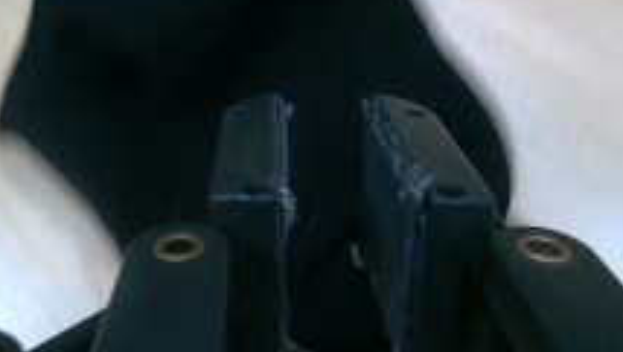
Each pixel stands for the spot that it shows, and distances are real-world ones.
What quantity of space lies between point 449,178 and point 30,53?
0.488 ft

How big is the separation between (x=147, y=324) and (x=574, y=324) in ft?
0.131

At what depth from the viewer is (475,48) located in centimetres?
18.7

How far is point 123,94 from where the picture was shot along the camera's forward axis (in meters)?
0.178

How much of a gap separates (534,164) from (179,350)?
5.50 inches

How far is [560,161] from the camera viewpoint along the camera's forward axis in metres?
0.176

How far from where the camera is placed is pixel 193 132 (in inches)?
6.98

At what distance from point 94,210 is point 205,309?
0.117 metres

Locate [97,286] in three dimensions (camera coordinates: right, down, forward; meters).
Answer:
(-0.056, 0.029, 0.163)

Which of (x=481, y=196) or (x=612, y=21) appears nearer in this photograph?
(x=481, y=196)

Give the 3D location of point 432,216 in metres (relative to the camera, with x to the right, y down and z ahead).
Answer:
(0.014, 0.005, 0.077)

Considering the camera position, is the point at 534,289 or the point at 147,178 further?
the point at 147,178

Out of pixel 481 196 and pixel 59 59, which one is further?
pixel 59 59

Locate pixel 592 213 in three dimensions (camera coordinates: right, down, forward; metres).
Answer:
(0.073, 0.009, 0.172)

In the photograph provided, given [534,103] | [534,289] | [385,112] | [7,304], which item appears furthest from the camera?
[534,103]

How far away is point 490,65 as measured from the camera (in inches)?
7.28

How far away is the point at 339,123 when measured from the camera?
17.5cm

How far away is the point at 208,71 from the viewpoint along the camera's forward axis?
181 millimetres

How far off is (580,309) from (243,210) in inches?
1.49

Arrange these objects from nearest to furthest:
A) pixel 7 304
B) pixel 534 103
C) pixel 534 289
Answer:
pixel 534 289, pixel 7 304, pixel 534 103

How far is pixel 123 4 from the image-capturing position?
180 millimetres

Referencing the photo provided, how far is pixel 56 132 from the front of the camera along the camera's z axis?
0.175m

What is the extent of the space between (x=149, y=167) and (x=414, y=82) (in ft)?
0.257
